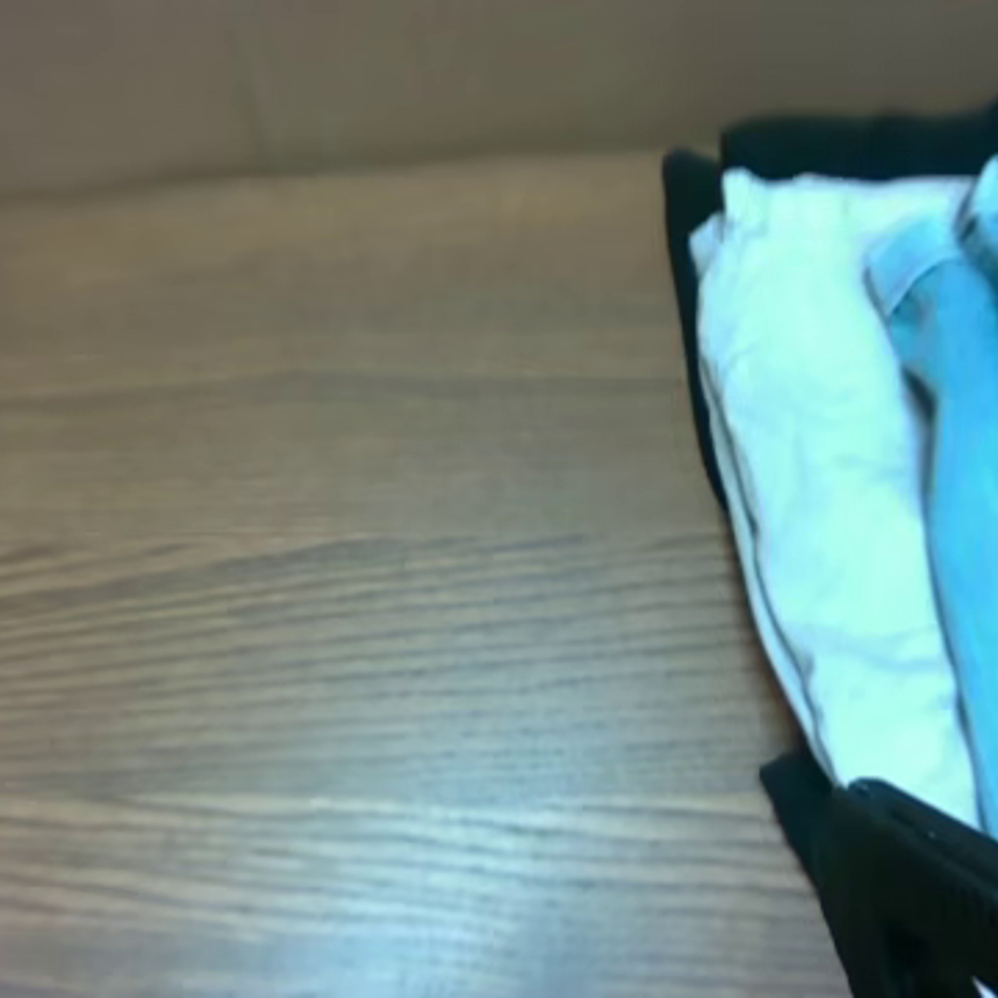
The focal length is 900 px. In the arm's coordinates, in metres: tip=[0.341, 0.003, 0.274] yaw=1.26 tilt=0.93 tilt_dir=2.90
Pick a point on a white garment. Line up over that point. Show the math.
White garment: at (821, 442)
Spot straight below the gripper: (471, 936)
Error right in the image ≈ 0.155 m
Error up in the image ≈ 0.186 m
Image right, in the arm's axes = (cos(yaw), sin(yaw)) = (cos(1.26), sin(1.26)) = (0.306, 0.952)
Image up, in the arm's axes = (-sin(yaw), cos(yaw)) = (-0.952, 0.306)
Move = error right × image right + error up × image up = 0.155 × (0.306, 0.952) + 0.186 × (-0.952, 0.306) = (-0.130, 0.204) m
Target = tip + move = (0.341, 0.003) + (-0.130, 0.204) = (0.211, 0.207) m
Distance to move = √((-0.130)² + 0.204²) = 0.242 m
Lined up already (within 0.02 m)? 0.242 ≥ 0.02, so no
